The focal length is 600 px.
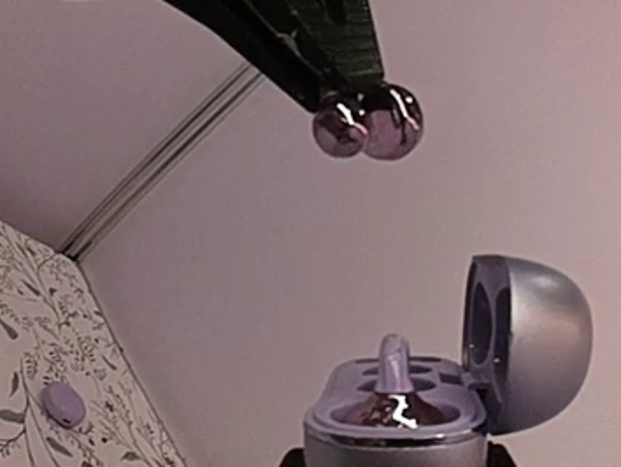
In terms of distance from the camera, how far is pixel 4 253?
69.9 centimetres

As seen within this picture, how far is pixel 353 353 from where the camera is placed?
2.221ft

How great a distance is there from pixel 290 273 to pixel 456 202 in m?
0.22

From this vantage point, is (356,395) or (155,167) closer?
(356,395)

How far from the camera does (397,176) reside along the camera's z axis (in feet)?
2.44

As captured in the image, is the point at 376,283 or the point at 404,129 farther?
the point at 376,283

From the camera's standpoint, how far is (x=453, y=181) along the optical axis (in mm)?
707

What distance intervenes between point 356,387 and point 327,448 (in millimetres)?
12

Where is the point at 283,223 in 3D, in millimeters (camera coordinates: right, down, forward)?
(-35, -13, 785)

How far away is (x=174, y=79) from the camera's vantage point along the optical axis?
85.4 centimetres

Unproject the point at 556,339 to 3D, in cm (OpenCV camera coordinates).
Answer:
(3.4, 1.5, 7.8)

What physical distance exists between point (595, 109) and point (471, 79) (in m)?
0.17

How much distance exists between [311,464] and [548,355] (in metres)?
0.04

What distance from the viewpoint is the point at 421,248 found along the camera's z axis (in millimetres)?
692

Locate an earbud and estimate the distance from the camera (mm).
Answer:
(390, 122), 132 mm

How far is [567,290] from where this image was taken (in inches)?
3.21

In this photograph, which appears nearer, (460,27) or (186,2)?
(186,2)

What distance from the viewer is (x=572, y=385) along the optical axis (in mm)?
79
